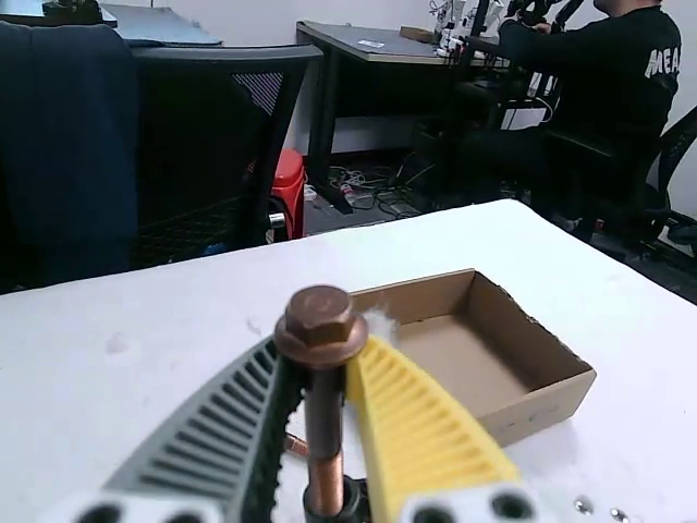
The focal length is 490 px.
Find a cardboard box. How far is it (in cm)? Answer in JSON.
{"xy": [534, 398], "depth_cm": 33.6}
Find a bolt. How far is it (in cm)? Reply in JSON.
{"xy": [320, 327], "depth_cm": 10.8}
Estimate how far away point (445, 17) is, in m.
2.214
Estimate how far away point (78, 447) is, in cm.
31.5
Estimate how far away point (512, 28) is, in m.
1.663
